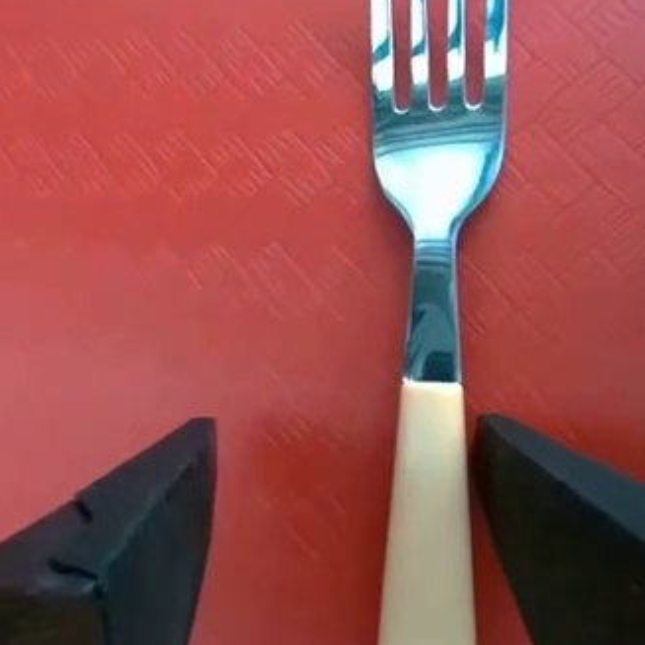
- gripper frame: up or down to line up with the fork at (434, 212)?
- It's up in the gripper's frame.
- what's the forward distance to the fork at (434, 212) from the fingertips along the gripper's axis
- 1.9 centimeters more.
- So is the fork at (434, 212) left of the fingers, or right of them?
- For the fork at (434, 212), it's right.
